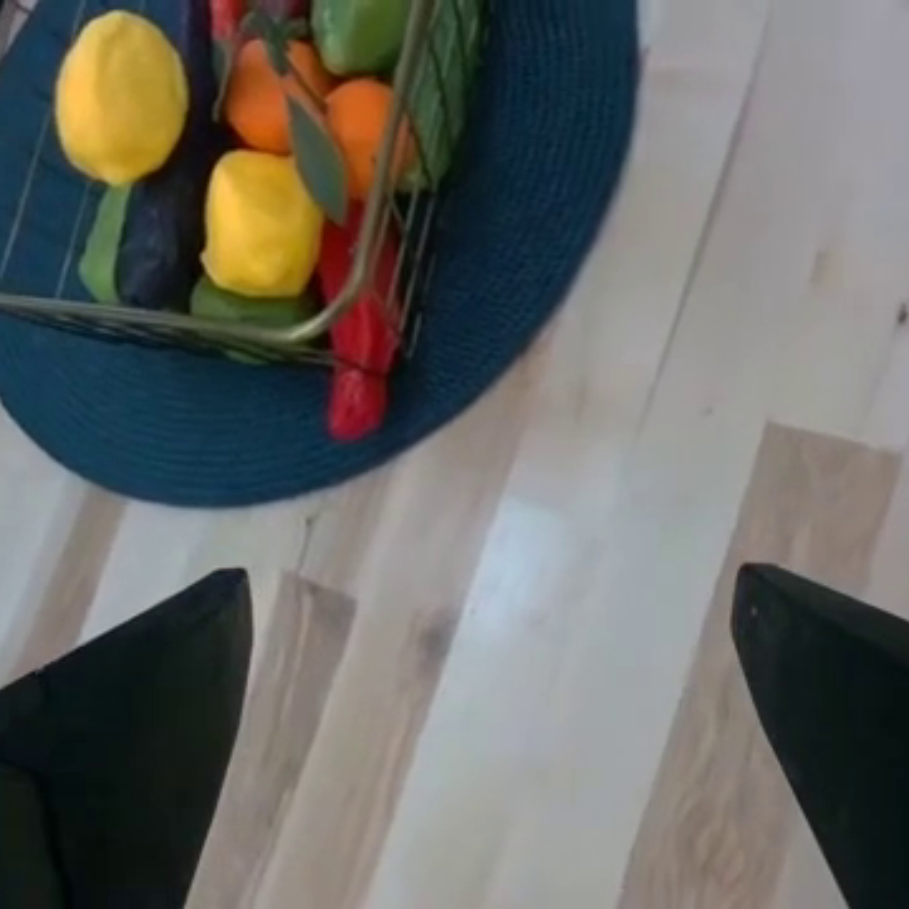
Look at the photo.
- Depth of the produce located at x=362, y=49 from the viewer?
- 12.8 inches.
- For alignment with the red pepper located at x=367, y=326, what lateral step should the arm take?
- Left by 1.2 inches.
- Compute the x-y correction (end-effector frame, no approach) needed to point the gripper at the produce located at x=362, y=49.
- Left by 1.3 inches, up by 3.9 inches.
- After a 4.4 inches push forward along its pointing axis, is the end effector still shy of the yellow lemon located at x=119, y=84?
- Yes.
- Is the yellow lemon located at x=119, y=84 higher or lower than the gripper's aim point in the wrist camera, and by what distance?
- Up by 3.4 inches.
- am i left of the yellow lemon located at x=119, y=84
- No.
- Determine the axial distance between the fingertips and the red pepper located at x=367, y=326.
- 9.1 inches.
